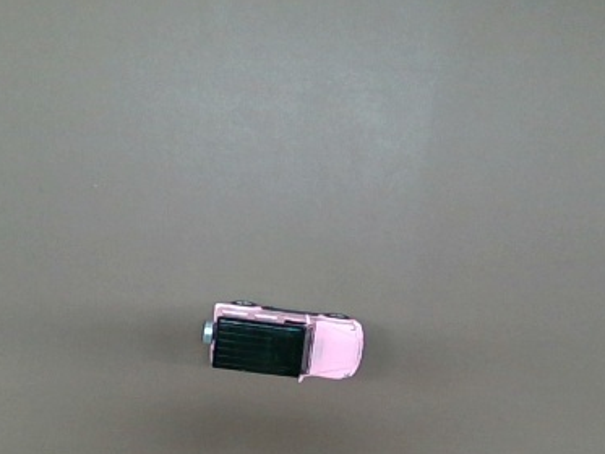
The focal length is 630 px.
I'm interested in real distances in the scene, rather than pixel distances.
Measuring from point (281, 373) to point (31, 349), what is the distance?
225 millimetres

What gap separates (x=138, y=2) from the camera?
53.1 cm

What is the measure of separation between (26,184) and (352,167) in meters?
0.276

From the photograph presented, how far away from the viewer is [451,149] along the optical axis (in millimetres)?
539

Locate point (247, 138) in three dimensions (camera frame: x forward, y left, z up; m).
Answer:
(0.535, 0.046, 0.072)

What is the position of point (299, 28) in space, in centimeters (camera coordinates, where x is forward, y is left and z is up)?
(53.5, 0.3, 16.1)

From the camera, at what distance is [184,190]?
534mm

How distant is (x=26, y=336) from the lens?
532 mm

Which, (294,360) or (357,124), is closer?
(294,360)

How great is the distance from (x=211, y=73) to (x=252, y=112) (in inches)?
1.80

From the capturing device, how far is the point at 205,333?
0.524 metres

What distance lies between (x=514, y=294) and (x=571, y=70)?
19.0cm

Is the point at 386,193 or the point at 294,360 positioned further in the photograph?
the point at 386,193

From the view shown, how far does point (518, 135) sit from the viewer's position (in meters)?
0.540

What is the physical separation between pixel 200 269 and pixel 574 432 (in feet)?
1.178

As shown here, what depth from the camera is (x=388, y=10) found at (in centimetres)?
53.6

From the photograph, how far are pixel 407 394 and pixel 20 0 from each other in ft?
1.522

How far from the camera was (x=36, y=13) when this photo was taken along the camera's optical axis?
529mm

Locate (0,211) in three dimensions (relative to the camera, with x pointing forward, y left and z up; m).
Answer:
(0.531, 0.257, 0.013)

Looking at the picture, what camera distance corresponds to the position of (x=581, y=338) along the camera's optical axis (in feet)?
1.784
